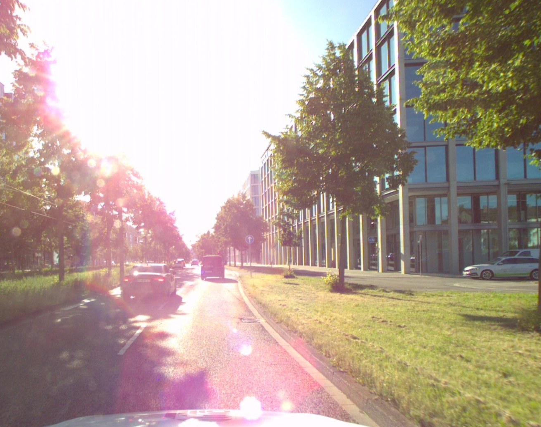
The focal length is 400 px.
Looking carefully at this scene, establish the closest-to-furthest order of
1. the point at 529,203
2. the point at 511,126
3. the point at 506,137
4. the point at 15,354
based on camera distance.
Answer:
the point at 15,354 < the point at 511,126 < the point at 506,137 < the point at 529,203

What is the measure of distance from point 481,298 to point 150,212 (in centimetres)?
3657

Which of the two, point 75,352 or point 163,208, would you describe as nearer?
point 75,352

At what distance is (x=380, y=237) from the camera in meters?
40.4

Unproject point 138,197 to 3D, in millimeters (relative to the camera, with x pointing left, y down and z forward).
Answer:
(9385, -1140, 27260)

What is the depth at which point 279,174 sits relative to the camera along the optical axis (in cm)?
1955

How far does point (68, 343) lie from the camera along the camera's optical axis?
6.55 m

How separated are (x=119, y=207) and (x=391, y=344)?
77.3ft

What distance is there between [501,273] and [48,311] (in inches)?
1067

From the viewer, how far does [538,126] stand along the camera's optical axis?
8.40 metres

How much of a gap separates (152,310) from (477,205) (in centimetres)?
3648

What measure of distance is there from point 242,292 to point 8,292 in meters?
10.0

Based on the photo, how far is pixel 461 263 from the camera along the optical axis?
3838cm

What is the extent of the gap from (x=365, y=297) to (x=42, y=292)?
11.1 meters

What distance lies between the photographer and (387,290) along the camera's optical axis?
55.9 ft

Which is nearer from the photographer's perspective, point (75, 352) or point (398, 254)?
point (75, 352)

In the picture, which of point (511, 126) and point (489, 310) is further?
point (489, 310)

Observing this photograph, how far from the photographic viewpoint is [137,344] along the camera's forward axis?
6.66 meters

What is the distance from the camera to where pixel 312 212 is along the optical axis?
6291 cm

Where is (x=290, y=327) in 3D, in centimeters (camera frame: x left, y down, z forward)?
(-34, 227, 807)

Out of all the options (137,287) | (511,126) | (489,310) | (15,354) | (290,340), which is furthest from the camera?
(137,287)

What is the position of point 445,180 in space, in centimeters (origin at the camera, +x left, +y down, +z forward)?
(-1388, -247, 3716)

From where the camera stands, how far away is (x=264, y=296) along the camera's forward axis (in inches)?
569
